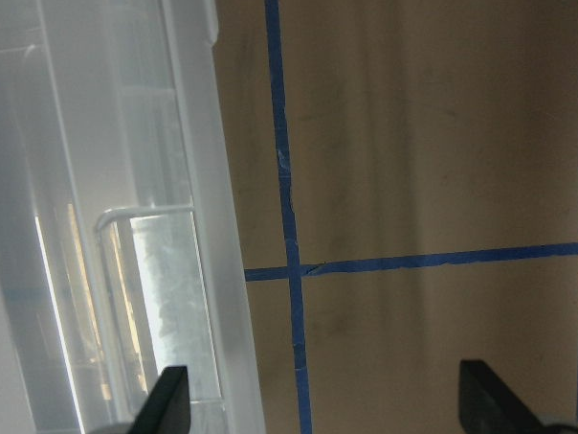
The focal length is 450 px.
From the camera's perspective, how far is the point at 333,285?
1.177 feet

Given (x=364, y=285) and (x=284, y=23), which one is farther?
(x=364, y=285)

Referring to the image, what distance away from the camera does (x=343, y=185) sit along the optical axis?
34.4 centimetres

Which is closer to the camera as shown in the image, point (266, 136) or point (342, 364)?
point (266, 136)

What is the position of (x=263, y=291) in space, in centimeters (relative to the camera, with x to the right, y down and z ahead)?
(-2.0, 6.0, 35.9)

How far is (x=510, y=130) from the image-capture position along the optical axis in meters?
0.337

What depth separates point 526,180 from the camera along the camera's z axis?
344mm

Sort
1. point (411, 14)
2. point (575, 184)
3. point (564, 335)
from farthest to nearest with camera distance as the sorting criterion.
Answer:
point (564, 335), point (575, 184), point (411, 14)

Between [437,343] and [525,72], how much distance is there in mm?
222

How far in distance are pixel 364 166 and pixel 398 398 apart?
0.198 m

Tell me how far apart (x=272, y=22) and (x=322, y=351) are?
259 mm

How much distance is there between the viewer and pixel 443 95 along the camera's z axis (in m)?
0.332

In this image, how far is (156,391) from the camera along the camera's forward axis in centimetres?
12.8

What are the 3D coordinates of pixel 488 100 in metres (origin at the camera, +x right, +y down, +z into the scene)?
(0.150, -0.088, 0.333)

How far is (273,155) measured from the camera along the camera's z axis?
0.340 m

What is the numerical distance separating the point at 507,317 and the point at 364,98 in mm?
213

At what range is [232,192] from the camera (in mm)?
339

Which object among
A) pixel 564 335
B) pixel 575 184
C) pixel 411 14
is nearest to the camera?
pixel 411 14

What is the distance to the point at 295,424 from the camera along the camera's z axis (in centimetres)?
38.1

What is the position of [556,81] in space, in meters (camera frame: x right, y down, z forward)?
(0.200, -0.101, 0.330)

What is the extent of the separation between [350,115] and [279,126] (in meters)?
0.054

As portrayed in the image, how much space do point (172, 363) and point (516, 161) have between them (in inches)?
11.23
